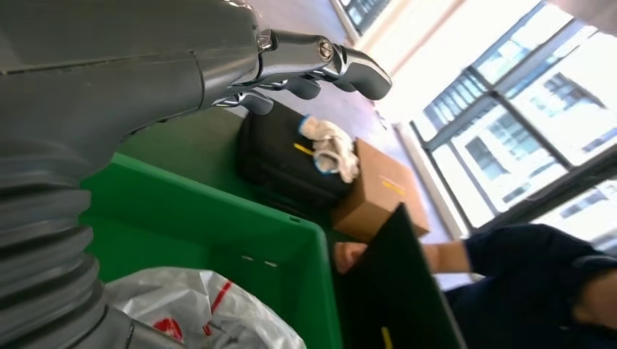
camera depth of point (206, 245) (mm) = 490
